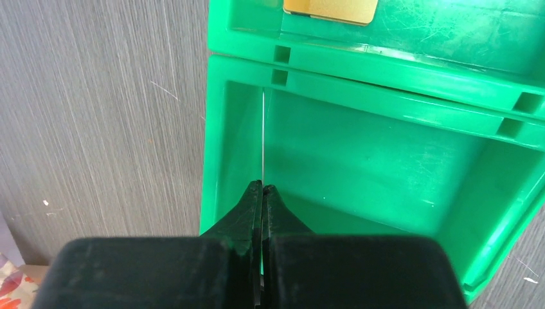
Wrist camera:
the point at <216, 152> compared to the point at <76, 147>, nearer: The point at <216, 152>.
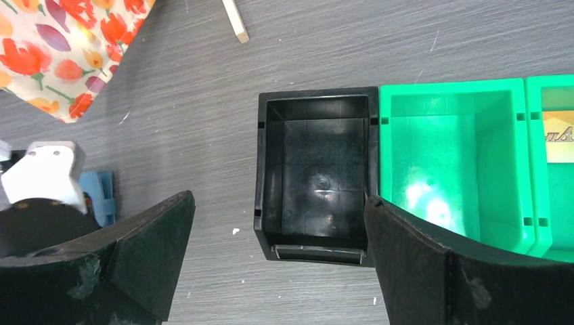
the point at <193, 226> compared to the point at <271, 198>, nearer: The point at <271, 198>.
